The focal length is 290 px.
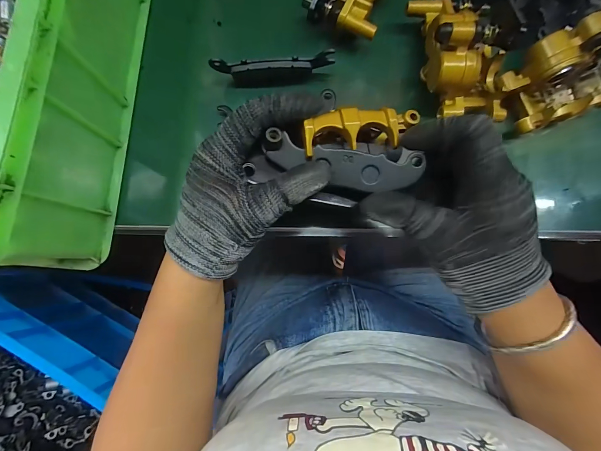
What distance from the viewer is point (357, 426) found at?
16.6 centimetres

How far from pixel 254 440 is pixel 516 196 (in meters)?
0.204

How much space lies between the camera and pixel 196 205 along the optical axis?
0.626ft

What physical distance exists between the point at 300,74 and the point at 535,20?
0.719 ft

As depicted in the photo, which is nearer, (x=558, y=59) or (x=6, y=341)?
(x=558, y=59)

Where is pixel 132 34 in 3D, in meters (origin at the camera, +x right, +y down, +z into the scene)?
(-0.157, -0.178, 0.272)

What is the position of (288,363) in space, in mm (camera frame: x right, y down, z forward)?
(-12, 137, 289)

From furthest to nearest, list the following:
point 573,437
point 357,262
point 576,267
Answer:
1. point 576,267
2. point 357,262
3. point 573,437

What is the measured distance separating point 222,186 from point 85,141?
13.0 cm

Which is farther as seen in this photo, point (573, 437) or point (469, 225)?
point (573, 437)

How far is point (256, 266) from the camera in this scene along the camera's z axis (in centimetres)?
48.8

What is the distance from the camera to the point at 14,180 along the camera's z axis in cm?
16.9

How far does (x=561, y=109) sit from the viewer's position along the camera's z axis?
0.249 metres

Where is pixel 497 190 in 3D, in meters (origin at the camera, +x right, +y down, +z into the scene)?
(0.114, -0.020, 0.168)

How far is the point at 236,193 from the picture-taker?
0.628 ft

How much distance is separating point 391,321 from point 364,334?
42mm

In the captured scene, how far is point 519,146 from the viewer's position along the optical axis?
26.3 cm

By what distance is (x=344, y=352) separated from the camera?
0.283m

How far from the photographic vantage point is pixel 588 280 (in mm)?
800

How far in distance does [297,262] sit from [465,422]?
0.978ft

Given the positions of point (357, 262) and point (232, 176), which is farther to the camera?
point (357, 262)

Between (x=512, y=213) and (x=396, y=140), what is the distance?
86mm

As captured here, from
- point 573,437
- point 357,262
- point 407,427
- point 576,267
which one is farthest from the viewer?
point 576,267
